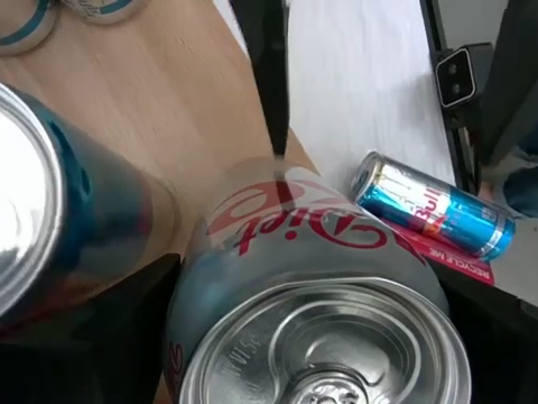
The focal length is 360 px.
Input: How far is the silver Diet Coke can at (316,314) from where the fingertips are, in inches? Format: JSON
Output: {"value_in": 1.8}
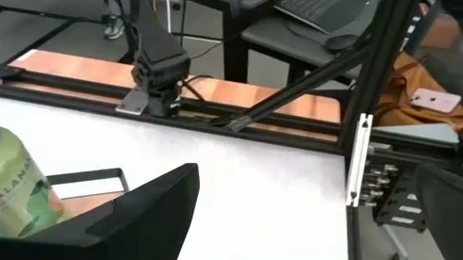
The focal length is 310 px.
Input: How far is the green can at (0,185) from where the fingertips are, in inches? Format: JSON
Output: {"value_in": 7.8}
